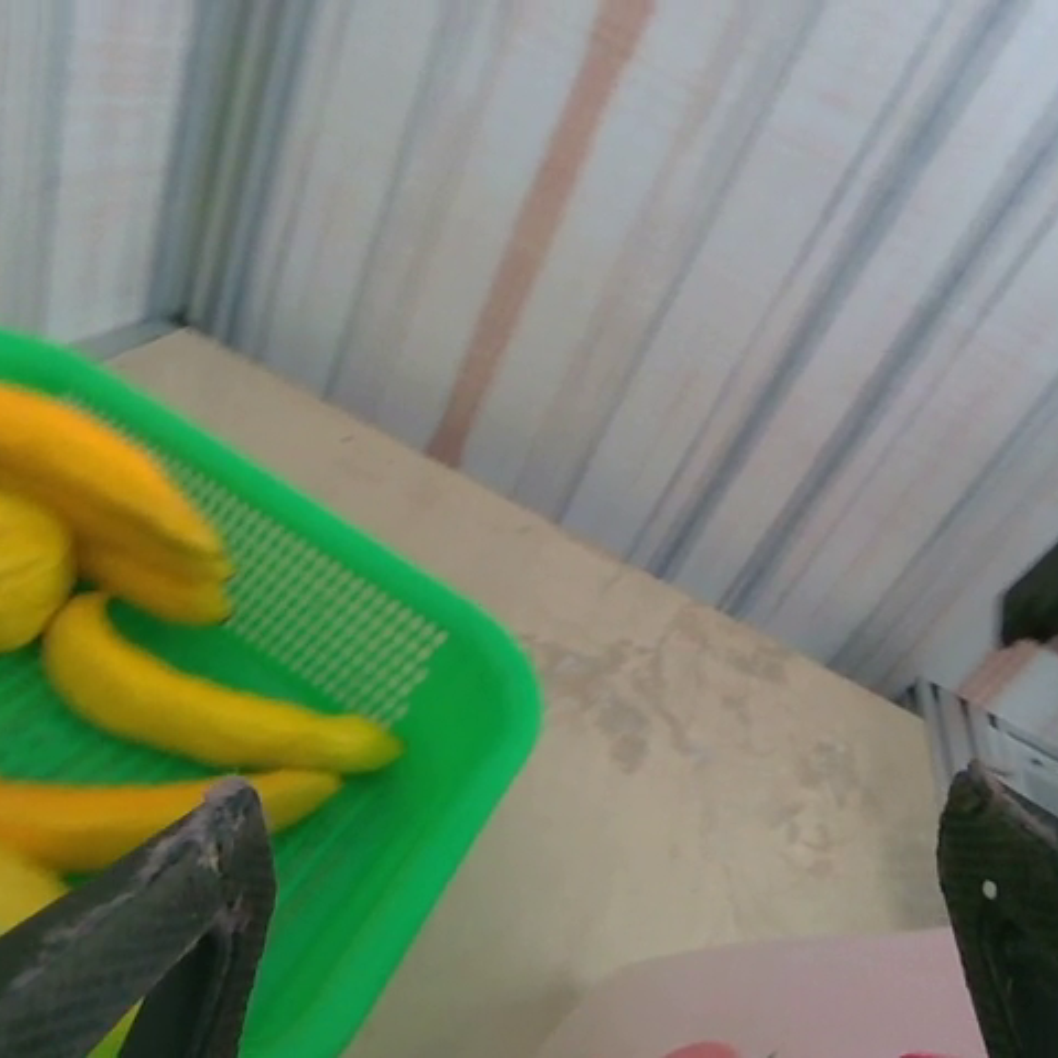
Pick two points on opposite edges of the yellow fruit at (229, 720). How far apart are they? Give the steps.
Actual span ~ 14.9 cm
Endpoints: (47, 635), (337, 771)
Span in the image = sqrt((337 - 47)**2 + (771 - 635)**2) = 320 px
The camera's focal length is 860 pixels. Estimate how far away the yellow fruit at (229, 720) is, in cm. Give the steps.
Distance = focal length * actual span / span in the image = 860 * 14.9 / 320 = 40.0 cm
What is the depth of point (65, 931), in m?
0.062
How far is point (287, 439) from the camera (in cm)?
65.9
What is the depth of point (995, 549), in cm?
71.0
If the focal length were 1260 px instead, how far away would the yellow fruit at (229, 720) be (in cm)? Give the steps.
Distance = focal length * actual span / span in the image = 1260 * 14.9 / 320 = 58.7 cm
